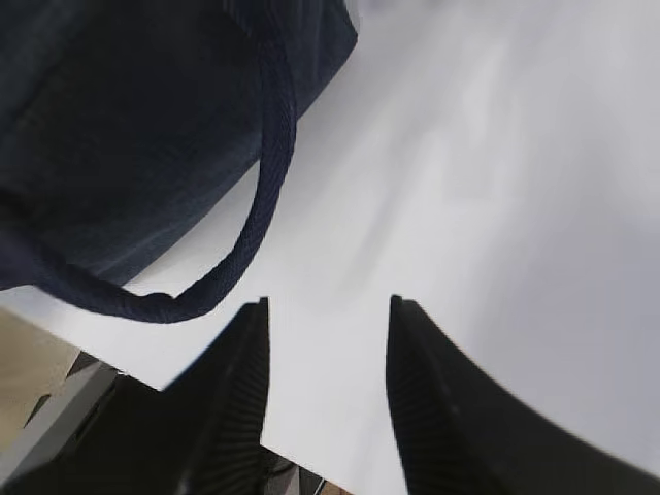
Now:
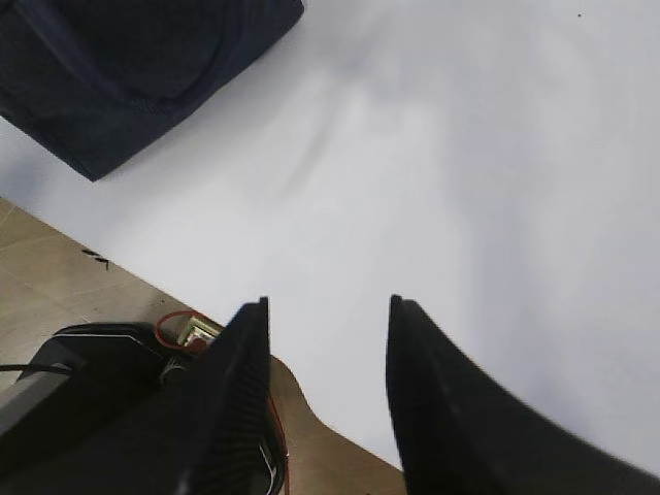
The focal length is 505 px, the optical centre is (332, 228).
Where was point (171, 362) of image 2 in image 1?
hidden
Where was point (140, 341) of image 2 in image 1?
hidden
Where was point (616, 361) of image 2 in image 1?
out of view
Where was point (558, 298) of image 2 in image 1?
out of view
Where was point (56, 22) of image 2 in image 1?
[29, 265]
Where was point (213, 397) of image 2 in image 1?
on the gripper
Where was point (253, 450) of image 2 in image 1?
on the gripper
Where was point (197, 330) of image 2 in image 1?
hidden
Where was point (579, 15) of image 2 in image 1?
out of view
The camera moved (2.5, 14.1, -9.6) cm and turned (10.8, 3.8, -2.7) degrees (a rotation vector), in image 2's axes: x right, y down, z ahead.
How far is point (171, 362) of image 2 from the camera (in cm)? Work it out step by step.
In image 1: hidden, so can't triangulate
Estimated depth ~ 111.0 cm
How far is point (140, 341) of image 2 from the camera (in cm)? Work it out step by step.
In image 1: hidden, so can't triangulate
Estimated depth ~ 109.4 cm
